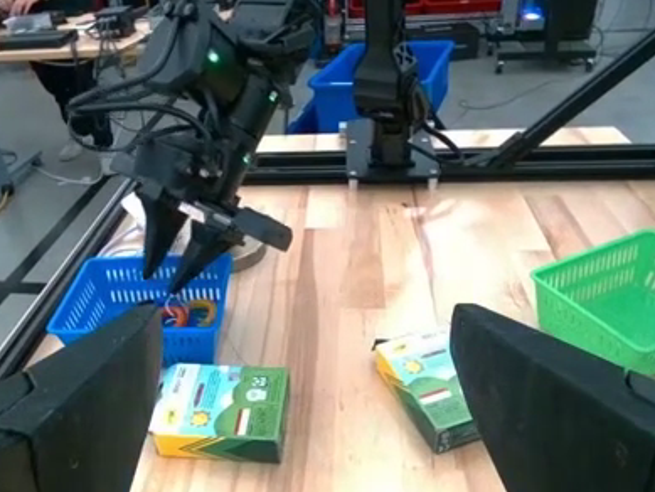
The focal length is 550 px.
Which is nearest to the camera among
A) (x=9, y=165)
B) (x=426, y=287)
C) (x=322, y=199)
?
(x=426, y=287)

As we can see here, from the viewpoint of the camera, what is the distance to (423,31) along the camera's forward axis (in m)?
3.861

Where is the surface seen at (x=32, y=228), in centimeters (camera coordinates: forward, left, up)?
(228.5, 131.3, 7.8)

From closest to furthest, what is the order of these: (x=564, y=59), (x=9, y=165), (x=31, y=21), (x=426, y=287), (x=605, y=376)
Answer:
(x=605, y=376), (x=426, y=287), (x=31, y=21), (x=9, y=165), (x=564, y=59)

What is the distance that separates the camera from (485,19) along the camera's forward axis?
386.1cm

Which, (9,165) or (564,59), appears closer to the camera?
(9,165)

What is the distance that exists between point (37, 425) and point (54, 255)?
231.0cm

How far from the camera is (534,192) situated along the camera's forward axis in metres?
0.737

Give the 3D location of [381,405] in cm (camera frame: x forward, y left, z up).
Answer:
(45.3, -4.2, -12.9)

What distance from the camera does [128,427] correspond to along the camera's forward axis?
0.278 feet

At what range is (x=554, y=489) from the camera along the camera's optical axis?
8.1cm

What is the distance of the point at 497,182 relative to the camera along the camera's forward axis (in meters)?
0.767

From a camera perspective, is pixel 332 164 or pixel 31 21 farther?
pixel 31 21

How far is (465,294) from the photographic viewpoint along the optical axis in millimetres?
571

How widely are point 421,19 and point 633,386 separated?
420.9 cm

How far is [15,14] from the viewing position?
224.7 centimetres

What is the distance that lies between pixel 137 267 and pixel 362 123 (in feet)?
1.595

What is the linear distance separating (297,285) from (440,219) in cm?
21.3

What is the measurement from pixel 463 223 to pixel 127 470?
2.071 feet

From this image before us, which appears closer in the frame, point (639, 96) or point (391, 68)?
point (391, 68)

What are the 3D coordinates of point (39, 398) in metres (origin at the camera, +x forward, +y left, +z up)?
(0.064, 0.036, -0.019)

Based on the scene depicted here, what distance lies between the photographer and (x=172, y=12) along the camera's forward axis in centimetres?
41.5

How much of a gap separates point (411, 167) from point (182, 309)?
1.261ft
